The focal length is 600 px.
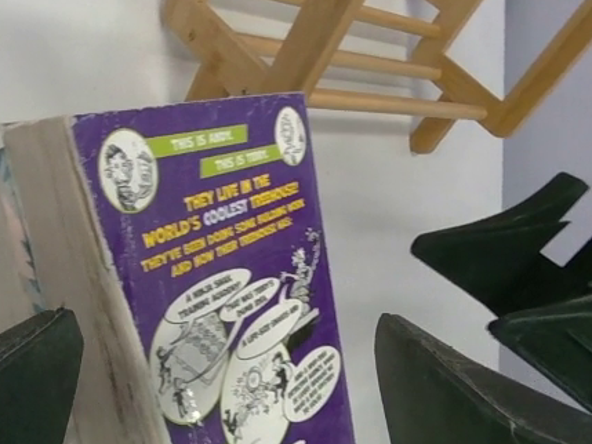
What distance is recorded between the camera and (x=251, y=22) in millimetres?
517

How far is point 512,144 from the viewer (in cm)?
92.4

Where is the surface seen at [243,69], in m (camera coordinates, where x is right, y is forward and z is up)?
(-0.035, 0.392, 0.098)

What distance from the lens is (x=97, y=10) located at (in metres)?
0.407

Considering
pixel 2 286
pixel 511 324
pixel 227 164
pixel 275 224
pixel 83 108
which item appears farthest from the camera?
pixel 83 108

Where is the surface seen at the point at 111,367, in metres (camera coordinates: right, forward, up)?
(-0.050, 0.157, -0.040)

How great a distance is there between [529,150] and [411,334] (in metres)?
0.857

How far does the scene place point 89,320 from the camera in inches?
6.12

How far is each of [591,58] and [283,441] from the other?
821 millimetres

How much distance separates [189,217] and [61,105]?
0.814 feet

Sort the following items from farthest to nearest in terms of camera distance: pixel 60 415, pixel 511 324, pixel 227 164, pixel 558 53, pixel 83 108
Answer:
1. pixel 558 53
2. pixel 83 108
3. pixel 511 324
4. pixel 227 164
5. pixel 60 415

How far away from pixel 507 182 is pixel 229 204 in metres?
0.802

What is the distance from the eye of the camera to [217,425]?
18.8cm

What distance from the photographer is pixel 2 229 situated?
16.0cm

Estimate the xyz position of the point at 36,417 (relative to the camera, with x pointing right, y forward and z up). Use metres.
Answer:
(-0.052, 0.113, -0.039)

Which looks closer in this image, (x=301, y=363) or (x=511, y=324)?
(x=301, y=363)

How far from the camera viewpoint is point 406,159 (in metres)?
0.695

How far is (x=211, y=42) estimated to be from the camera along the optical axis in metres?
0.411

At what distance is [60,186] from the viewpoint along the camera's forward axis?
0.150 m

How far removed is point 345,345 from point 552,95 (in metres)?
0.522

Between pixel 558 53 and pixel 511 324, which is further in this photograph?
pixel 558 53

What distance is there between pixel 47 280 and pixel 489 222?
294mm

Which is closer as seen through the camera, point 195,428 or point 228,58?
point 195,428
